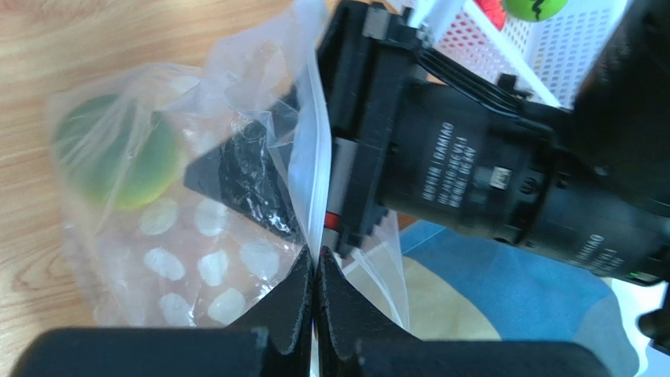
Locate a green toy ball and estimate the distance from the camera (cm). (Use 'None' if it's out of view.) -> <111, 160>, 29cm
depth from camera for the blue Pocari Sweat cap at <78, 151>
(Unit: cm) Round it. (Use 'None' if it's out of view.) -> None
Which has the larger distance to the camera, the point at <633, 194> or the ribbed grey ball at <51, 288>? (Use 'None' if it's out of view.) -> None
